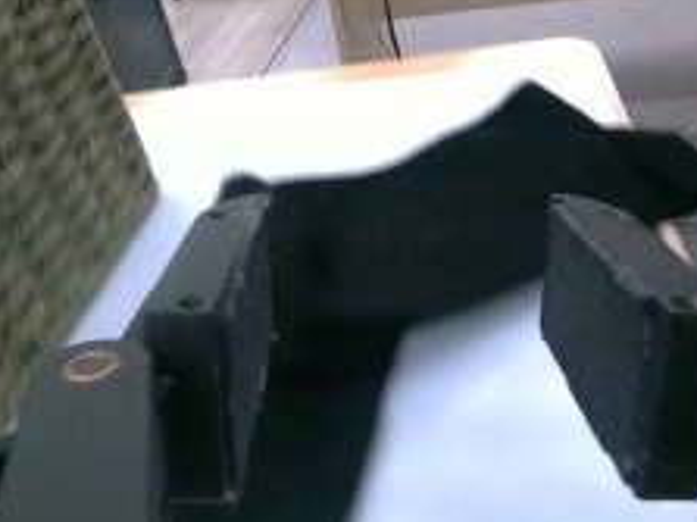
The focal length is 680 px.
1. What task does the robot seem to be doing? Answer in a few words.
Handling a dark cloth item
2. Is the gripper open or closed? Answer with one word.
Open
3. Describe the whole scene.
A dark piece of fabric lies across a white table with a light wood-coloured edge, and part of it hangs past the table's right side. Two dark gripper fingers reach in from the left and right. A woven, basket-like surface stands at the left, and some floor is visible beyond the table.
4. Measure how far pixel <79, 292> and the spot near <429, 235> are from each other. Use centimeters. Reply in plain English.
It comes to 14.0 cm.
